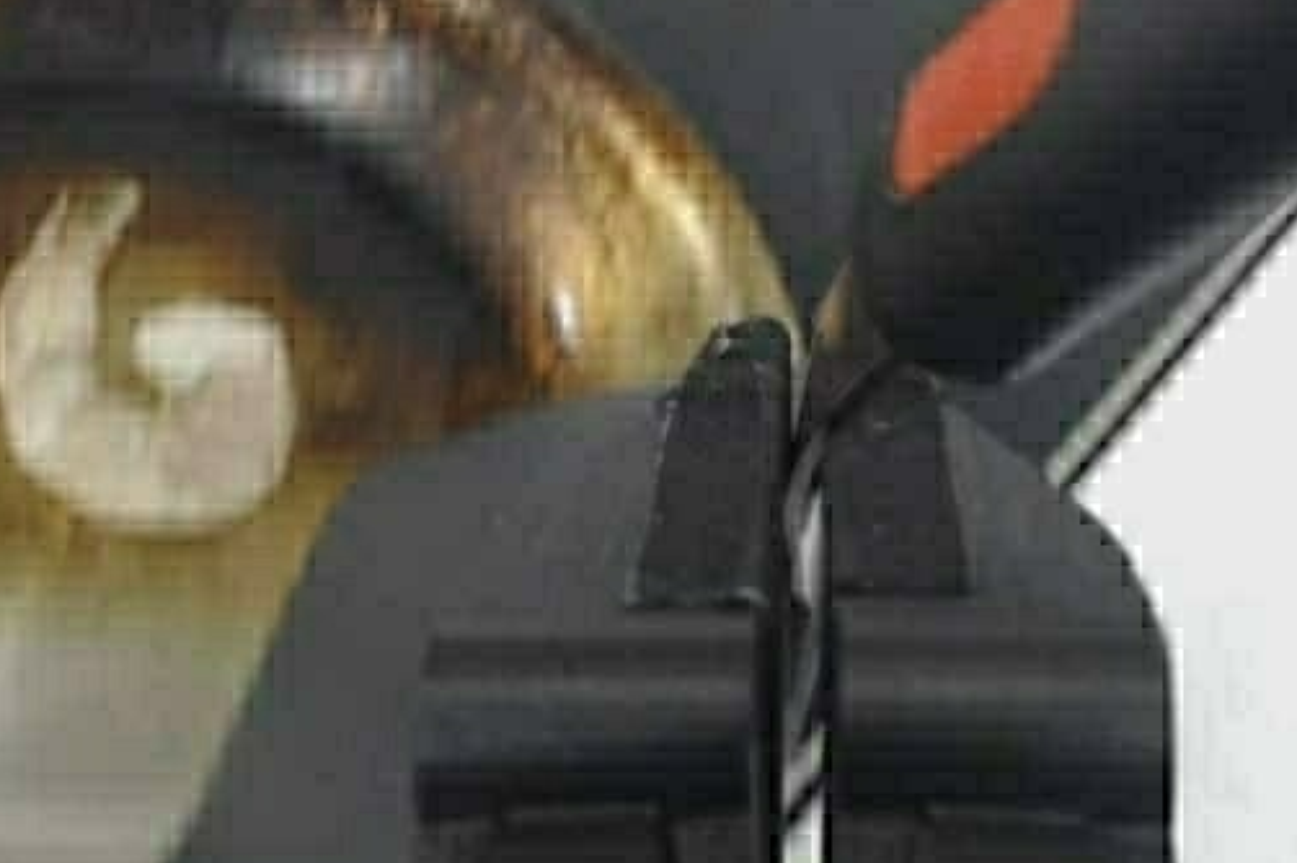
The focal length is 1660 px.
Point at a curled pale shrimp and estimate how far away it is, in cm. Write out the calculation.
Position in the image: (182, 463)
Edge pixels: (31, 478), (208, 301)
Size in pixels = √((208 − 31)² + (478 − 301)²) = 250 px
Actual size ≈ 4.3 cm
Distance from the camera = focal length × actual size ÷ size in pixels = 1660 × 4.3 ÷ 250 = 28.6 cm
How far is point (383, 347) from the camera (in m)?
0.304
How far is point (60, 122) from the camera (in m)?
0.299
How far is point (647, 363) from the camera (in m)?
0.300
